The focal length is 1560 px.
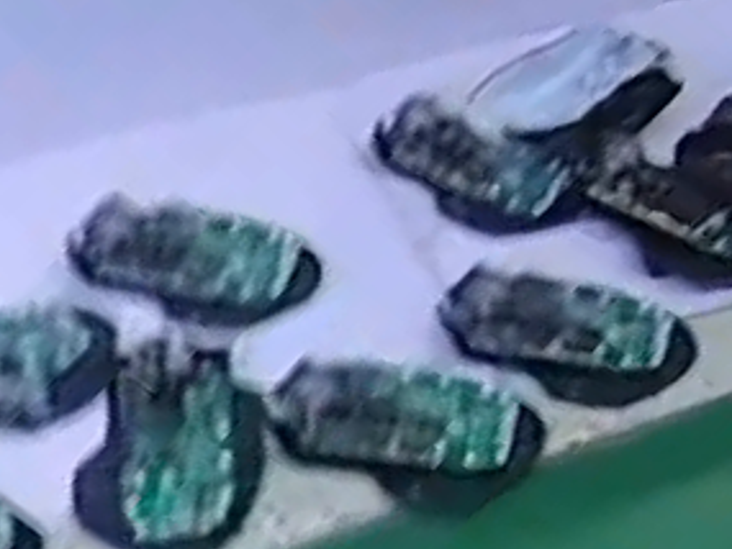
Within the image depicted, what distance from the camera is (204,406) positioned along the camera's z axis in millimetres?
705

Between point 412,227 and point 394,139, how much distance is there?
0.170ft

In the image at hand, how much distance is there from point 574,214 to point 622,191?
0.028 m

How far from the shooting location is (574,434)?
674 mm

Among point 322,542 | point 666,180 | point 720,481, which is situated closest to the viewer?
point 322,542

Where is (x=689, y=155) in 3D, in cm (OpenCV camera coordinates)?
(16.2, -6.0, 77.3)

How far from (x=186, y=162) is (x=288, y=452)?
205 mm

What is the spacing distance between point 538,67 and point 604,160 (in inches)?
3.15

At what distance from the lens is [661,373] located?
69.4 cm

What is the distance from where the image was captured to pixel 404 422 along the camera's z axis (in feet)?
2.182

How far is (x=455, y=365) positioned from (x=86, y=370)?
0.537 feet

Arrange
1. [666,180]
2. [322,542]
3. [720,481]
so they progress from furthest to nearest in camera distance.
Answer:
1. [666,180]
2. [720,481]
3. [322,542]

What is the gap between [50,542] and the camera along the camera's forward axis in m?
0.649

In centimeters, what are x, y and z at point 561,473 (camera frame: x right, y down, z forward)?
(8.3, 8.6, 66.7)

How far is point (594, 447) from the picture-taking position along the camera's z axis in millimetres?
673

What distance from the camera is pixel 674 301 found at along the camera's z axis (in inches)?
28.43

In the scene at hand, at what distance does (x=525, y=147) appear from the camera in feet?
2.595

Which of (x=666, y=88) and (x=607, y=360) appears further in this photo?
(x=666, y=88)

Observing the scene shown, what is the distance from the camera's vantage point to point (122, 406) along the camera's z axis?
2.293 feet

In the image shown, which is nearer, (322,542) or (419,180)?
(322,542)

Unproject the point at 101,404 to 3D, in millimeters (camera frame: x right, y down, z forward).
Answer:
(-112, 56, 694)

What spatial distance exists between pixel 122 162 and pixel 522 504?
0.986 feet
